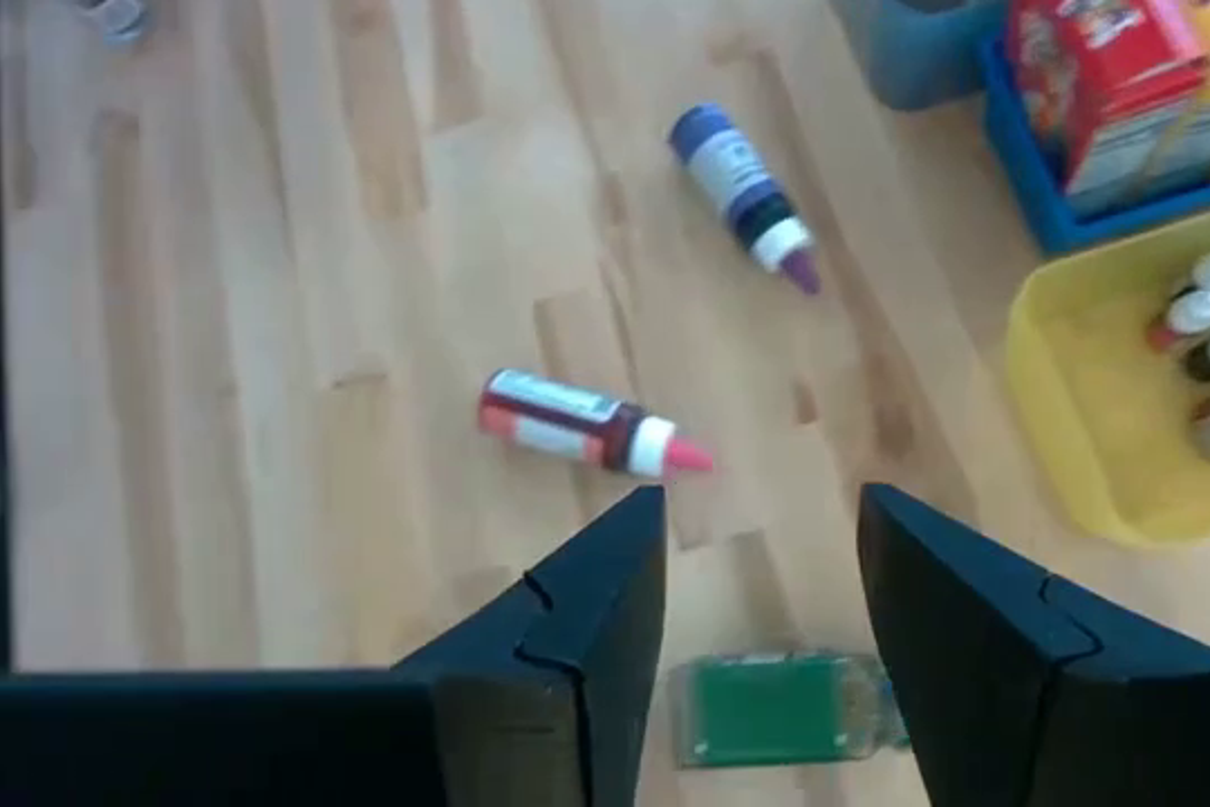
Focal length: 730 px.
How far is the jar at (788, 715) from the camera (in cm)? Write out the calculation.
Actual size ≈ 4.5 cm
Edges: (786, 654), (791, 766)
Apparent size = sqrt((791 - 786)^2 + (766 - 654)^2) = 112 px
Distance = focal length * actual size / apparent size = 730 * 4.5 / 112 = 29.3 cm
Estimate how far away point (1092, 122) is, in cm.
28.5
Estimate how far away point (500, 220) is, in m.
0.424
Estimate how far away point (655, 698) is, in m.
0.352
